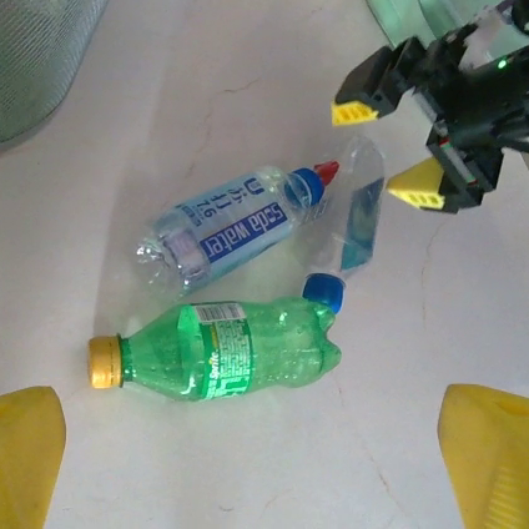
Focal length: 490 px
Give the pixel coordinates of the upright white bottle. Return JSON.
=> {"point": null}
